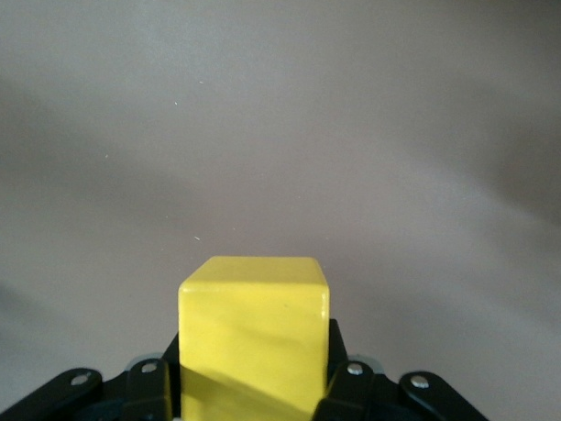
Query: Need depth of the surface at (306, 87) from the camera. Answer in centimeters. Roughly is fine.
Result: The camera's distance to the surface at (306, 87) comes out to 35 centimeters.
Query: Which is closest to the camera between the block seen at (253, 349) and the surface at (151, 247)?
Result: In the comparison between the block seen at (253, 349) and the surface at (151, 247), the closer to the camera is the block seen at (253, 349).
Query: Judge whether the surface at (507, 261) lies more than 50 centimeters away from the camera. (Y/N)
Result: N.
Query: What depth does the camera see the surface at (104, 171) at (centimeters)? Roughly is fine.
Result: In this image, the depth of the surface at (104, 171) is roughly 38 centimeters.
Query: At what distance from the camera does the surface at (322, 30) appear (centimeters)? Roughly is fine.
Result: From where the picture was taken, the surface at (322, 30) is about 34 centimeters away.
Query: Say the depth of the surface at (533, 128). Answer in centimeters. Roughly is fine.
Result: The distance between the lens and the surface at (533, 128) is 34 centimeters.
Query: how far away is the surface at (275, 137) from the camera in this shot
Answer in centimeters. Roughly is fine.
Result: The estimated depth of the surface at (275, 137) from the camera is 36 centimeters.
Query: how far is it the surface at (533, 128) to the block seen at (253, 349)
Answer in centimeters. Roughly is fine.
Result: The straight-line distance between the surface at (533, 128) and the block seen at (253, 349) is 37 centimeters.
